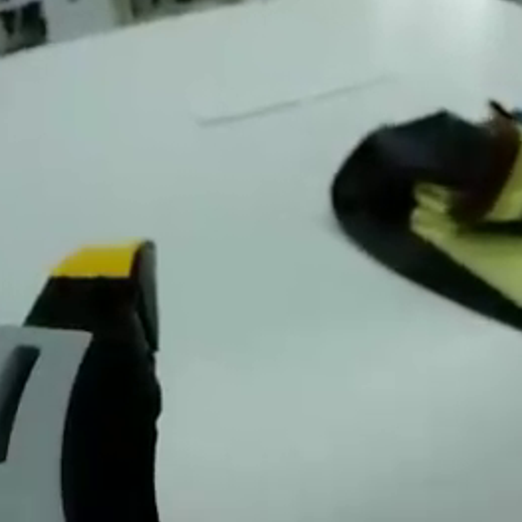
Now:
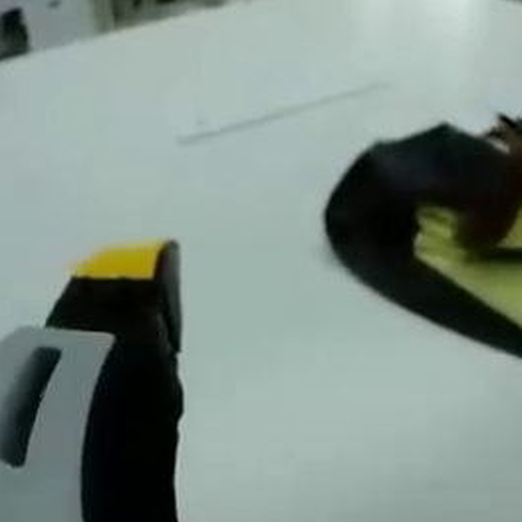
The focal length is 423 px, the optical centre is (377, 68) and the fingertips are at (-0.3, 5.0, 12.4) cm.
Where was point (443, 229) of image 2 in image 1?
[437, 204]
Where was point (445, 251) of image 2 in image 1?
[439, 224]
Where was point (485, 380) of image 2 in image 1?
[476, 348]
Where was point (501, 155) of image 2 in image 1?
[491, 138]
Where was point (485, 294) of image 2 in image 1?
[472, 264]
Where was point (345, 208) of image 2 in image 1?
[352, 184]
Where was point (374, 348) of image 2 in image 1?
[370, 310]
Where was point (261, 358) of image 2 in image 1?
[265, 317]
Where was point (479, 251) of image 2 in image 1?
[468, 224]
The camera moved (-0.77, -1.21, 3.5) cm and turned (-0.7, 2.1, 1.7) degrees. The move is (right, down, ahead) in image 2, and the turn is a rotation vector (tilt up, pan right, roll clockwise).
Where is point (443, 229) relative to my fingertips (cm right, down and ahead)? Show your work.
In image 1: (437, 204)
Lens distortion: too large to triangulate
Depth by eye ≈ 27.5 cm
Right of the camera ≈ 4.5 cm
Down from the camera ≈ 11.1 cm
From the fingertips = (right, down, depth) - fingertips = (4.5, 11.1, 27.5) - (-0.3, 5.0, 12.4) = (4.8, 6.1, 15.1) cm
If I closed now, would that point be between the fingertips? no
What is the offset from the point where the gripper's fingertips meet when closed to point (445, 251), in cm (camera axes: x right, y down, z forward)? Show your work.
In image 1: (439, 224)
Lens distortion: too large to triangulate
Depth by eye ≈ 27.0 cm
Right of the camera ≈ 4.7 cm
Down from the camera ≈ 12.6 cm
From the fingertips = (right, down, depth) - fingertips = (4.7, 12.6, 27.0) - (-0.3, 5.0, 12.4) = (5.0, 7.6, 14.6) cm
If I closed now, would that point be between the fingertips? no
